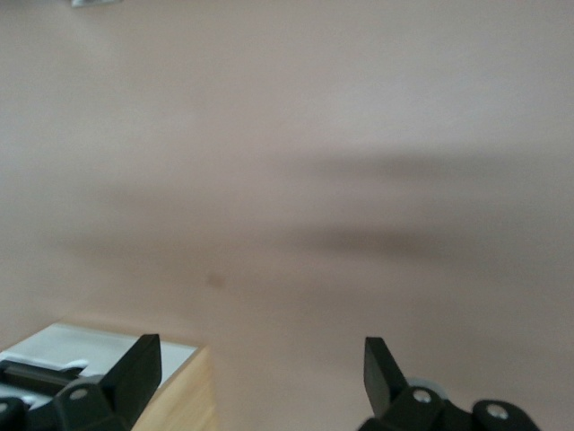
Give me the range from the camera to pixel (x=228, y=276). about 20.9 in
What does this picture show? A robot gripper's two black fingers are in front of a plain, pale brownish surface with blurry reflections, and a block-like object with a whitish top and a light wood-coloured side is at the lower left.
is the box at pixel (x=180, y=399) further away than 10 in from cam yes
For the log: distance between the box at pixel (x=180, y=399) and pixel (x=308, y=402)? about 7.6 in
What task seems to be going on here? Unclear; nothing is visibly being grasped
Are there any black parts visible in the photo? Yes, there are black gripper parts along the bottom.
